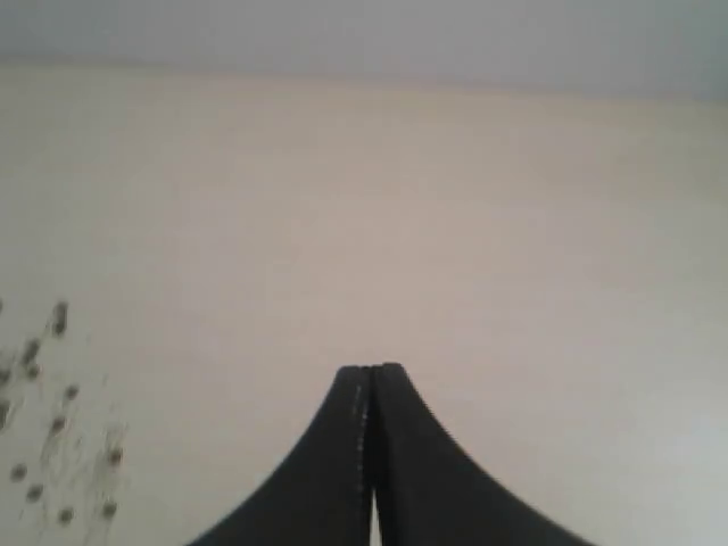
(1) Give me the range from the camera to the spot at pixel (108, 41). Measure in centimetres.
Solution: 58.3
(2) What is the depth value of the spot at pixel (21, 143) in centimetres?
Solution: 53.6
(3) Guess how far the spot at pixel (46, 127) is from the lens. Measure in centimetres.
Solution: 54.9
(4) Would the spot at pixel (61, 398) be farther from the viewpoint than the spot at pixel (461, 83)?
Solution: No.
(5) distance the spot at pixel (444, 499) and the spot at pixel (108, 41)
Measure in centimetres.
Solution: 63.0
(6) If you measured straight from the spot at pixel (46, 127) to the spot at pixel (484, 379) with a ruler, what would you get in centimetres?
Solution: 47.1
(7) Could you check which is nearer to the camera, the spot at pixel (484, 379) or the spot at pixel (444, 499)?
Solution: spot at pixel (444, 499)
